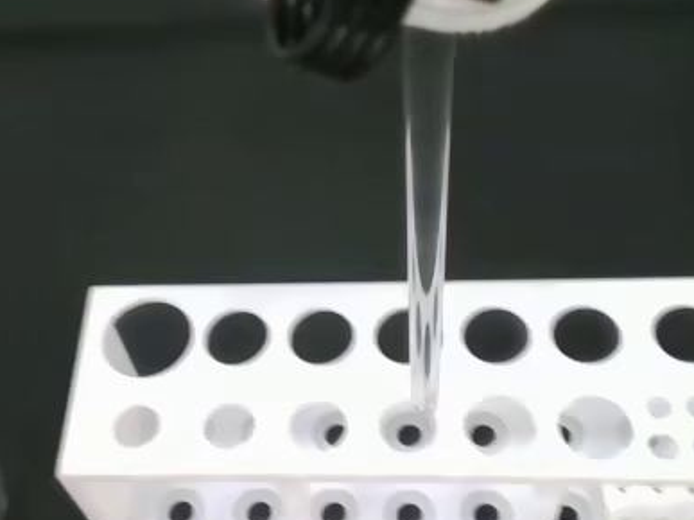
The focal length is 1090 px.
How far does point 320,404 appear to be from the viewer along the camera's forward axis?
0.353m

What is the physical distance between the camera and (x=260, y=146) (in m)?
0.525

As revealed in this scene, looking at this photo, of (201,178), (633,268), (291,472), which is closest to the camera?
(291,472)

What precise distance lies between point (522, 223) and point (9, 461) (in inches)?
9.55

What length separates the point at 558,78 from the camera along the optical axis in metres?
0.537

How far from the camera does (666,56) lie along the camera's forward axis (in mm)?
541

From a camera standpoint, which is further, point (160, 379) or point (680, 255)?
point (680, 255)

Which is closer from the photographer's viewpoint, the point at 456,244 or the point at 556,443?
the point at 556,443

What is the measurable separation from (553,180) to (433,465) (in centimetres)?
20.6

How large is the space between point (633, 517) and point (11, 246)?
293 millimetres

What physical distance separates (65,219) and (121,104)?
0.237ft

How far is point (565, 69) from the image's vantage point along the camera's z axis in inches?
21.26

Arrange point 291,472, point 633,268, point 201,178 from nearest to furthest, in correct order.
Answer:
point 291,472, point 633,268, point 201,178

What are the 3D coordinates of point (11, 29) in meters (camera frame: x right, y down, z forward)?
(-0.178, -0.123, 0.575)

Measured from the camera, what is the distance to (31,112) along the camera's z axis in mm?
544

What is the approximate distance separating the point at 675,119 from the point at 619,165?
1.49 inches

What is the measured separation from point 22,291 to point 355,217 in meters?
0.154

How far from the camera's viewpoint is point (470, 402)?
13.74 inches

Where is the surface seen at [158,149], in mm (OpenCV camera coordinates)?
(-91, -54, 527)

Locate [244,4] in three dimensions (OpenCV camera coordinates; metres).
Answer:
(-0.054, -0.135, 0.576)

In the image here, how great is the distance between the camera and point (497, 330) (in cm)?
46.0

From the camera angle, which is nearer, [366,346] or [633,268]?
[366,346]

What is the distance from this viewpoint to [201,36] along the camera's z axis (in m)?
0.565
